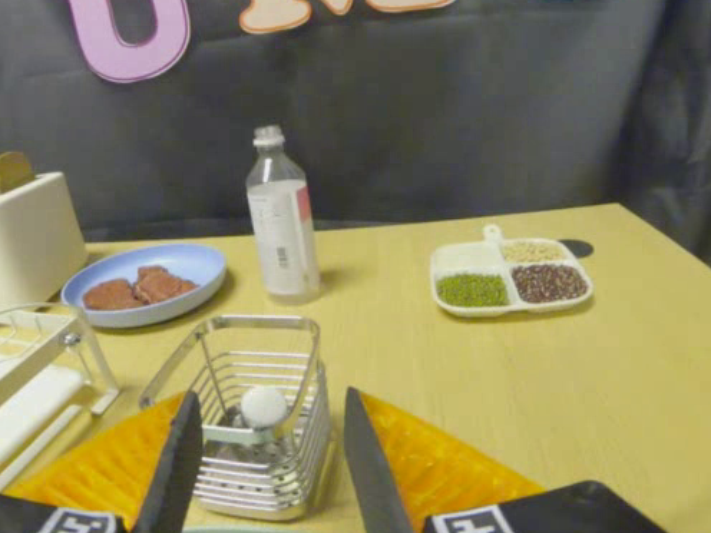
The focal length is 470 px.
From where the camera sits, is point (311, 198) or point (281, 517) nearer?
point (281, 517)

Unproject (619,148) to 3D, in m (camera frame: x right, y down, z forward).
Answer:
(0.449, -0.206, 0.670)

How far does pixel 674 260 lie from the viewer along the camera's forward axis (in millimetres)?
458

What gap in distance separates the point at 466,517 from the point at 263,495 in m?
0.19

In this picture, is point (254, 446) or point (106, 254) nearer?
point (254, 446)

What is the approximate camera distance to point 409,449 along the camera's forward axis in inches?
4.45

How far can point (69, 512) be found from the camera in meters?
0.06

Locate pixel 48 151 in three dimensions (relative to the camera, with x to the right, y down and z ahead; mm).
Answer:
(-638, -266, 800)

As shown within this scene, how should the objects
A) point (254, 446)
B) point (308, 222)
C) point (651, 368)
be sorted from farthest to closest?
point (308, 222)
point (651, 368)
point (254, 446)

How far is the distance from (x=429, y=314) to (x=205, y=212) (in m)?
0.54

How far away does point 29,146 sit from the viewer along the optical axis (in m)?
0.80

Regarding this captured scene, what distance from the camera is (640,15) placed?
56.4cm

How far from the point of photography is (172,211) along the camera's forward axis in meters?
0.83

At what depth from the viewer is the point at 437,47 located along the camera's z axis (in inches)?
25.71

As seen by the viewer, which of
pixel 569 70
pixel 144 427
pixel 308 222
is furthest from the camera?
pixel 569 70

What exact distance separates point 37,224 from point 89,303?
0.490 ft

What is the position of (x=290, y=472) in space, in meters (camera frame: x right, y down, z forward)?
(-0.030, 0.127, 0.227)

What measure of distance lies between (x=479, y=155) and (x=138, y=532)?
740 mm

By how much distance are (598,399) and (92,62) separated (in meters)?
0.96

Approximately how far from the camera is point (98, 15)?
0.67m

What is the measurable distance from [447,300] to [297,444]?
0.808ft

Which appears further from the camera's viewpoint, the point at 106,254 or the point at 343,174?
the point at 343,174

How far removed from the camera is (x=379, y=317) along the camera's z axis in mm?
447
